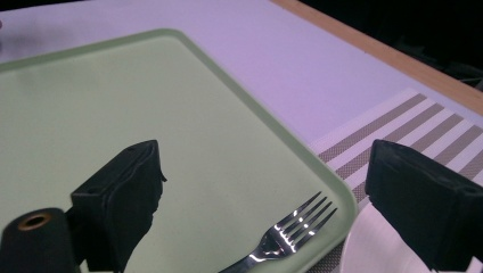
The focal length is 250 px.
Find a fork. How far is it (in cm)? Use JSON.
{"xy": [286, 237], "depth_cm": 18.6}
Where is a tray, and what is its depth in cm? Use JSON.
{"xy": [96, 98], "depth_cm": 28.4}
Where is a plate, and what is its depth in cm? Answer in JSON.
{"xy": [376, 253], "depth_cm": 15.3}
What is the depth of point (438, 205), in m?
0.06
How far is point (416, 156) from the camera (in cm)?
7.2
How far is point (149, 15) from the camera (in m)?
0.46
